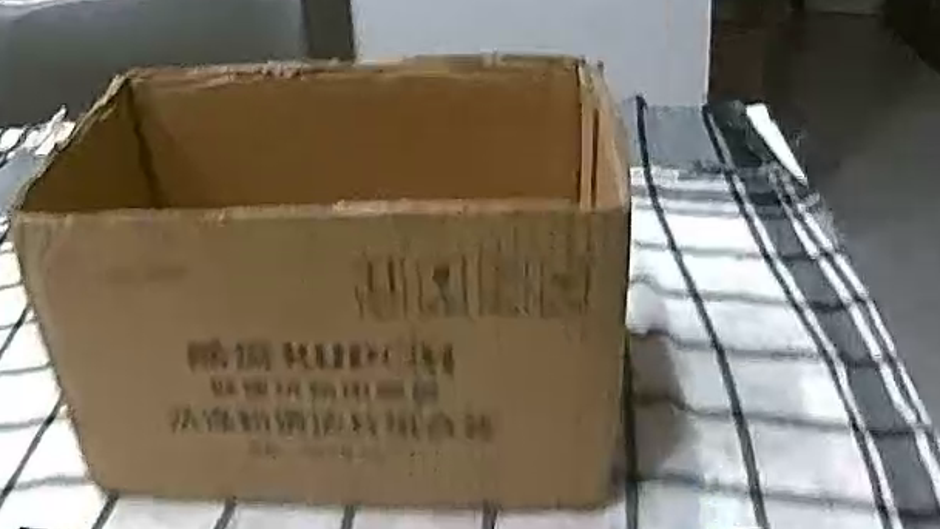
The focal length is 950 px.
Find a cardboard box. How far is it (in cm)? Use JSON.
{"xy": [301, 283], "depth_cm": 34.2}
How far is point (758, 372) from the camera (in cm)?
46.6
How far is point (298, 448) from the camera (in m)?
0.39
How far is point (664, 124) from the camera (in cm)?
73.6
